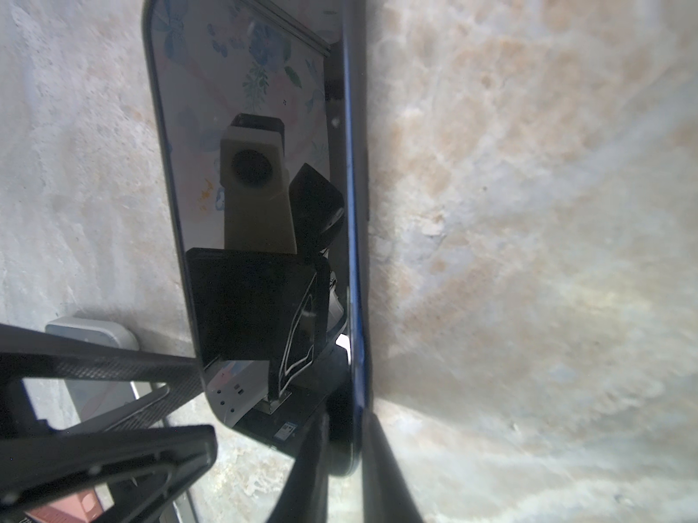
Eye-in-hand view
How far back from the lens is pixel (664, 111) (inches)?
Maybe 2.5 in.
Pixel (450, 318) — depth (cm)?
It's about 9.0 cm away.
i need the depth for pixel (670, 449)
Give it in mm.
Somewhere near 78 mm.
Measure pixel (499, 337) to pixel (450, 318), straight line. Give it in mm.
approx 14 mm
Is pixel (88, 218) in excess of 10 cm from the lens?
yep
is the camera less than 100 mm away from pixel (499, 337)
yep
